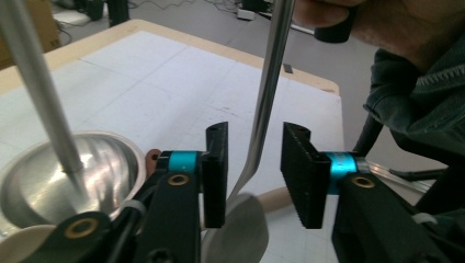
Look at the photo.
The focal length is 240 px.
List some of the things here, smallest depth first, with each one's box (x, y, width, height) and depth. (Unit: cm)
- metal bowl: [0, 132, 146, 103], 24.4 cm
- metal ladle: [0, 0, 145, 235], 25.8 cm
- cardboard box: [0, 0, 60, 70], 139.8 cm
- white power adapter: [237, 9, 19, 12], 273.8 cm

